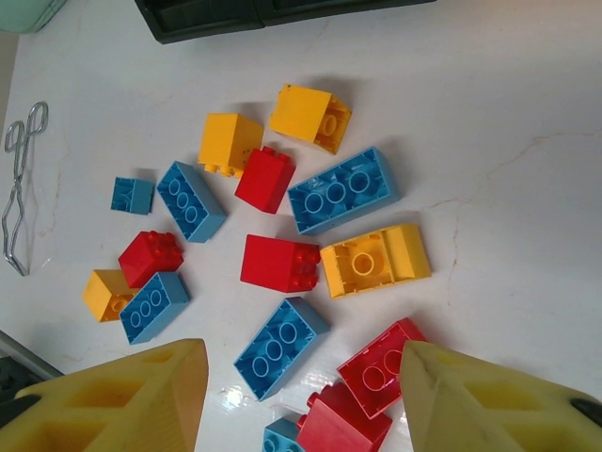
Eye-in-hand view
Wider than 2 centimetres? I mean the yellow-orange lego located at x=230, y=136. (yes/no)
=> Yes
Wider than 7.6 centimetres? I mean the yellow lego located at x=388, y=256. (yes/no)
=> No
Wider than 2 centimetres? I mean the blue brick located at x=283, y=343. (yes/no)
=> Yes
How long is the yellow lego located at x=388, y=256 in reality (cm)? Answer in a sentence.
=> In real life, the yellow lego located at x=388, y=256 is about 5.9 centimetres long.
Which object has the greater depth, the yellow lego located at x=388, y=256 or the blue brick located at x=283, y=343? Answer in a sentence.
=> Of the yellow lego located at x=388, y=256 and the blue brick located at x=283, y=343, the camera is farther from the blue brick.
